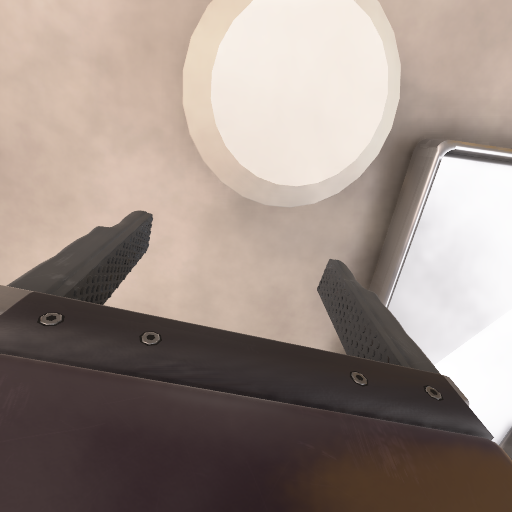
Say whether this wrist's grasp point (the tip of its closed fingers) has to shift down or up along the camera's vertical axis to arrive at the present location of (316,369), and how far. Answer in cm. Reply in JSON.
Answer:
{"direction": "down", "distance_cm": 2.8}

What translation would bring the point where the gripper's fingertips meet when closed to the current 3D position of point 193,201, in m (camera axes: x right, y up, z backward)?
(-0.045, 0.047, -0.076)

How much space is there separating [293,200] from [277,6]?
74 mm

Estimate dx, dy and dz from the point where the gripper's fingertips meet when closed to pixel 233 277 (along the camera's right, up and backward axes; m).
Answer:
(-0.012, -0.023, -0.108)

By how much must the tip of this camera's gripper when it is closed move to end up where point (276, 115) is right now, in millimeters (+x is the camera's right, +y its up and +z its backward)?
(18, 55, 67)

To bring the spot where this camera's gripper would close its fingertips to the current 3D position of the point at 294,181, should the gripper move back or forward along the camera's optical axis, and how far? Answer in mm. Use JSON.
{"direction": "back", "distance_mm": 56}

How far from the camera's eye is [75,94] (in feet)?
0.740

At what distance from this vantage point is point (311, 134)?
122 millimetres

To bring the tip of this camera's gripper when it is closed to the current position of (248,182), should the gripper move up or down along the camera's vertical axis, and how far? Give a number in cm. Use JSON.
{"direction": "up", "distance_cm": 3.3}

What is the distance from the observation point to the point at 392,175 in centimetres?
26.0

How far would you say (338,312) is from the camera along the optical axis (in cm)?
15.7

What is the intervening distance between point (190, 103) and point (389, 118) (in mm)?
88

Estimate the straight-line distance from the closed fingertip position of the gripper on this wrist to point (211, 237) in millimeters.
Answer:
97

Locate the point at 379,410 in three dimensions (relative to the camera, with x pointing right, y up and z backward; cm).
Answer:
(2.7, -3.4, -6.5)

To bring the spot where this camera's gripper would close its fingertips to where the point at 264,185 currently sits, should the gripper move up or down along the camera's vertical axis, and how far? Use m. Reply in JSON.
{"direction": "up", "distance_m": 0.031}

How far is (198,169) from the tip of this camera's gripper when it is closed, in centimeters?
10.5

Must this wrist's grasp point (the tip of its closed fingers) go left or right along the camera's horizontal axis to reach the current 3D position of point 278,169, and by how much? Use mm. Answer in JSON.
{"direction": "right", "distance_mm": 20}

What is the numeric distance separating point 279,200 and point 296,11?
7.2cm

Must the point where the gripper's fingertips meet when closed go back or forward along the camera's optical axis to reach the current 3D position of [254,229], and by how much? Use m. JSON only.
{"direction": "forward", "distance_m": 0.089}

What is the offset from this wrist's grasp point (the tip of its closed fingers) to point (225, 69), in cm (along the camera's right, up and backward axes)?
(-0.2, 6.9, 7.4)
